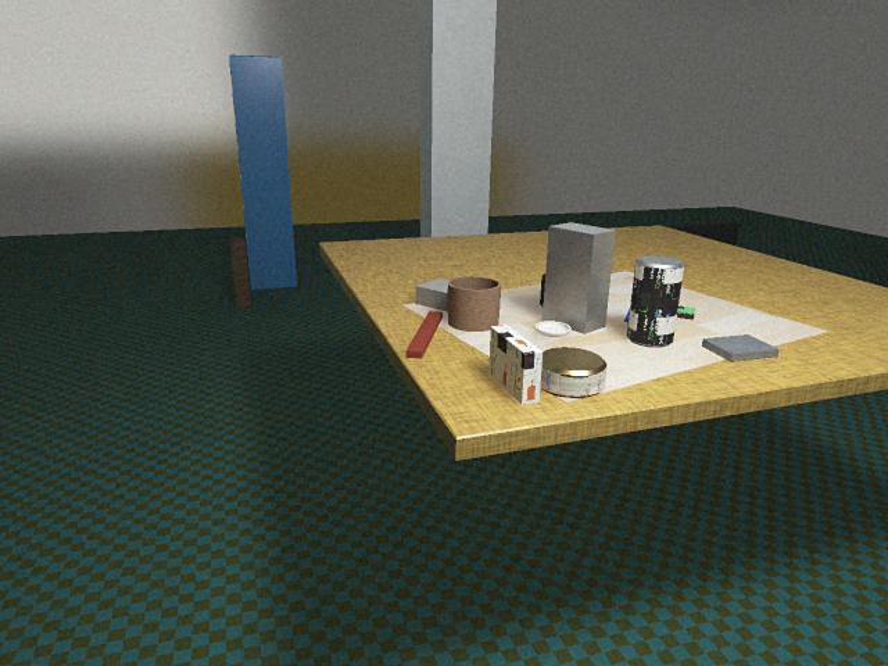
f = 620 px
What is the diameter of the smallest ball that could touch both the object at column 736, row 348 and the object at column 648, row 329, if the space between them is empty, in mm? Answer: 39
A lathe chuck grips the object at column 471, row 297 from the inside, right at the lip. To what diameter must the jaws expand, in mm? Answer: 74
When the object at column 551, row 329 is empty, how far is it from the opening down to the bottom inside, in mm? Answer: 8
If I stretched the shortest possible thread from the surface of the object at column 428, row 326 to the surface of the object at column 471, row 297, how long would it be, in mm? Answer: 12
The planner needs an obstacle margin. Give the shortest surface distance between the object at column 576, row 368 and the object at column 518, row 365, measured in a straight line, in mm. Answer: 16
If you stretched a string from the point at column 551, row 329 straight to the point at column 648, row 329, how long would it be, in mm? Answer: 145
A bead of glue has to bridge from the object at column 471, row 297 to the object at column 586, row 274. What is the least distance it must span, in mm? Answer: 72
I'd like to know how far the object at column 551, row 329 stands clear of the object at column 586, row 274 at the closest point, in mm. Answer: 7
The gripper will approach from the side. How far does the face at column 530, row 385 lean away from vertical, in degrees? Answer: 0
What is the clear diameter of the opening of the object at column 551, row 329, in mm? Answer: 49
